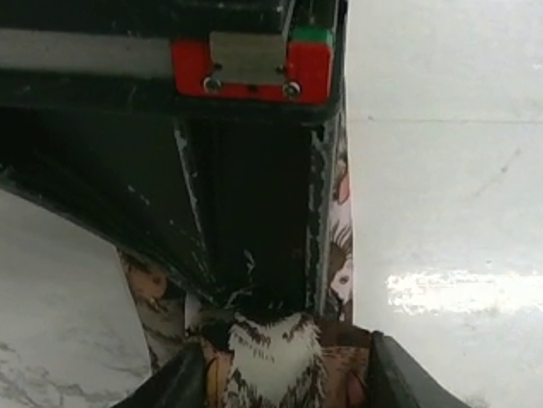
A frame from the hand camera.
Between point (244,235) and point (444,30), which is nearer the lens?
point (244,235)
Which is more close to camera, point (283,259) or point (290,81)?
point (290,81)
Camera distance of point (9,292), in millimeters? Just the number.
173
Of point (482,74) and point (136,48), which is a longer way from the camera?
point (482,74)
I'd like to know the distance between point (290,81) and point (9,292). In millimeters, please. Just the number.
117
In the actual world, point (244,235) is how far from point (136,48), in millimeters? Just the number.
54
